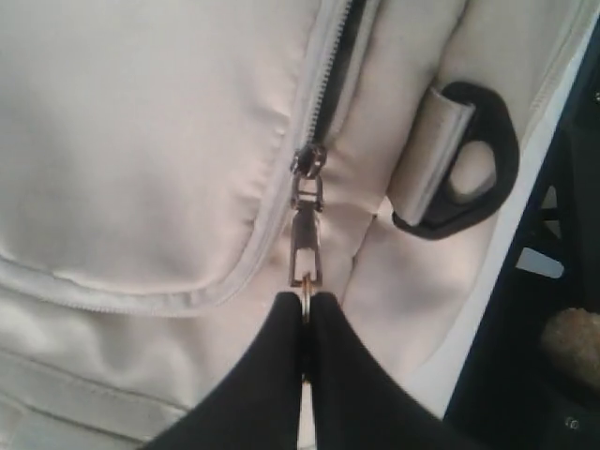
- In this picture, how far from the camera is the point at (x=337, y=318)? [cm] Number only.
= 10.0
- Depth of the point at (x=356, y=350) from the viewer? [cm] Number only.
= 8.7
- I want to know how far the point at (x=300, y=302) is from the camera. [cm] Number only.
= 10.9
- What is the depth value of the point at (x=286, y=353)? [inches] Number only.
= 3.4
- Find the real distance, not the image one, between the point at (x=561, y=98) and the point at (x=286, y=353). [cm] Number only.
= 36.5
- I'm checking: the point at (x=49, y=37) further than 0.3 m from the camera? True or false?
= false
